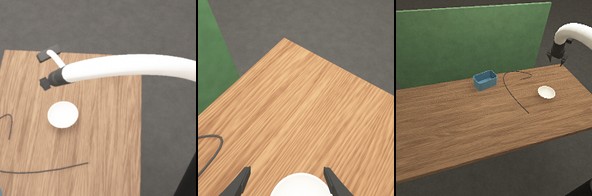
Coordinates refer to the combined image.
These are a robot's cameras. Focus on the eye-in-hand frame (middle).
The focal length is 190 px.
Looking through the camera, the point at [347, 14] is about 159.8 cm away.
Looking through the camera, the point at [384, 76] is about 127.5 cm away.
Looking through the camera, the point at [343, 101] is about 39.4 cm away.
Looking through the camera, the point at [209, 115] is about 37.7 cm away.
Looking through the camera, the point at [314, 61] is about 44.8 cm away.
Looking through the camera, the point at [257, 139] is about 35.2 cm away.
